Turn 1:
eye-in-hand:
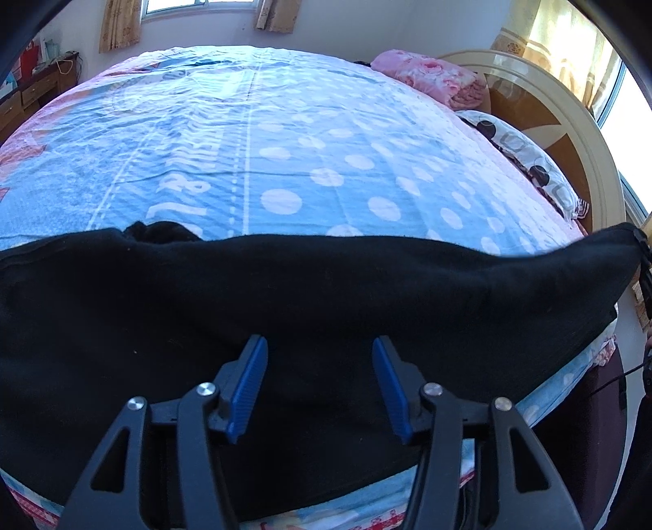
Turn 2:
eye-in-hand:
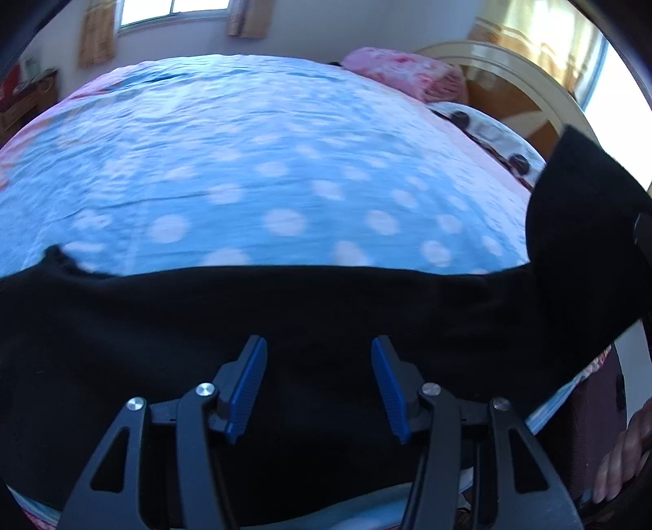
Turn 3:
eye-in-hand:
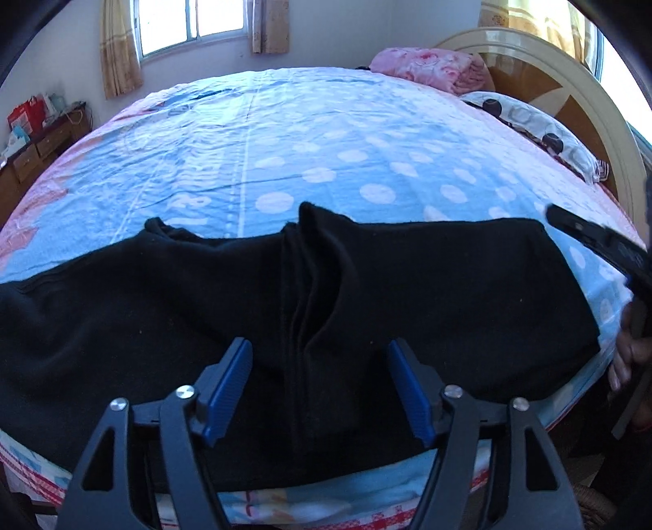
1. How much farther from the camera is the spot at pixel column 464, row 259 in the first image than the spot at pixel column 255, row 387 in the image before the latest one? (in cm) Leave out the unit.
7.4
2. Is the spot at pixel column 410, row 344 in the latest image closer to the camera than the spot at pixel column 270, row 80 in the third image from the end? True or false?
true
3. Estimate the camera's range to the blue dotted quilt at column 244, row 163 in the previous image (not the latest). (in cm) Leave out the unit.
21.5
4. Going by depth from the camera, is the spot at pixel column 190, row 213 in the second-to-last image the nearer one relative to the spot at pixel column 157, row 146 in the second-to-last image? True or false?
true
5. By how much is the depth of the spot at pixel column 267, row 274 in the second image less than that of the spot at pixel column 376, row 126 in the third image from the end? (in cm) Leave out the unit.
18.3
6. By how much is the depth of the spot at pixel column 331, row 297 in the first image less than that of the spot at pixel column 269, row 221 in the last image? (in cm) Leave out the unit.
5.5
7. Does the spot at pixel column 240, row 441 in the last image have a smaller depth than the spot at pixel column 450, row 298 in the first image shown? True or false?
true
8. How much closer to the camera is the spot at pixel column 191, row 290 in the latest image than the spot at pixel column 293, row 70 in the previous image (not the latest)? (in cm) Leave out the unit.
48.2
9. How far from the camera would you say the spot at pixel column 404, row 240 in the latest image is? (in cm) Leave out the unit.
13.4
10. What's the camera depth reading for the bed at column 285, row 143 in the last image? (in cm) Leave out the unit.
26.5
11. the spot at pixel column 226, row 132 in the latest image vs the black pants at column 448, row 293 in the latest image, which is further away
spot at pixel column 226, row 132 in the latest image
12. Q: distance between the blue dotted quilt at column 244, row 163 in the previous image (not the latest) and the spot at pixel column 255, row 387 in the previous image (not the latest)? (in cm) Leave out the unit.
20.4
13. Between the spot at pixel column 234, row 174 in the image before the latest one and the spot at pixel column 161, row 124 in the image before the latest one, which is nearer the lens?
spot at pixel column 234, row 174 in the image before the latest one
